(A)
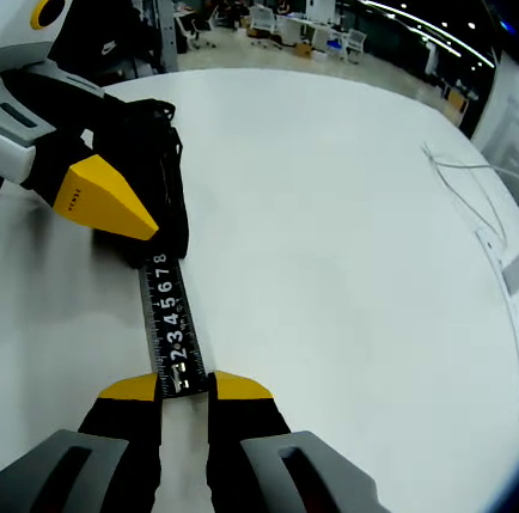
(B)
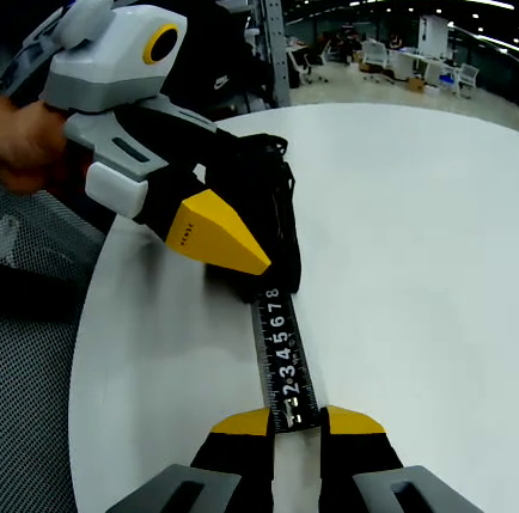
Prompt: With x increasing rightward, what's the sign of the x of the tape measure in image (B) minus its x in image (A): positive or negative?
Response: Positive.

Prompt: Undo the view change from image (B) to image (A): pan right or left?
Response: Left.

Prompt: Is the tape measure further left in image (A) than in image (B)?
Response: Yes.

